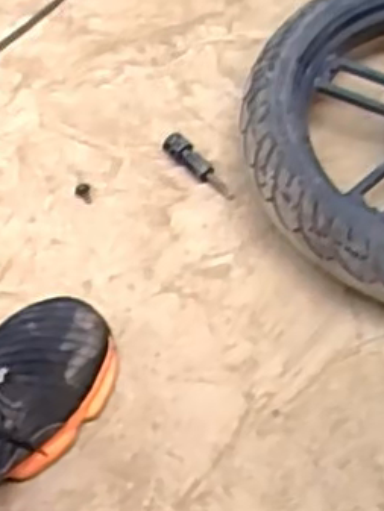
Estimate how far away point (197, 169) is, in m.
0.775
